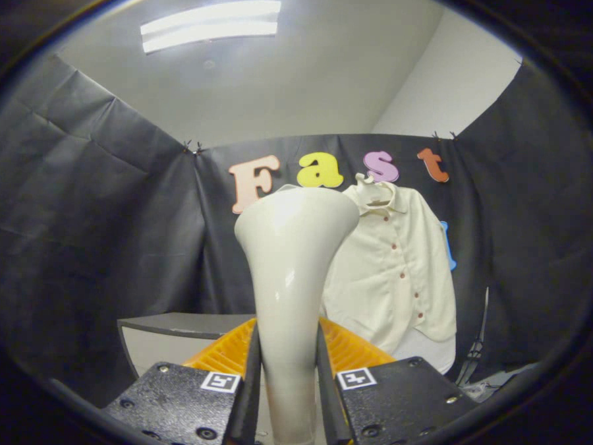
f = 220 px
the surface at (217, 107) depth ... 187.2 cm
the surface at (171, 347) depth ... 32.1 cm
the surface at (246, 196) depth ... 103.6 cm
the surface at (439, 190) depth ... 107.0 cm
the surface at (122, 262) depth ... 56.3 cm
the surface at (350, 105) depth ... 215.5 cm
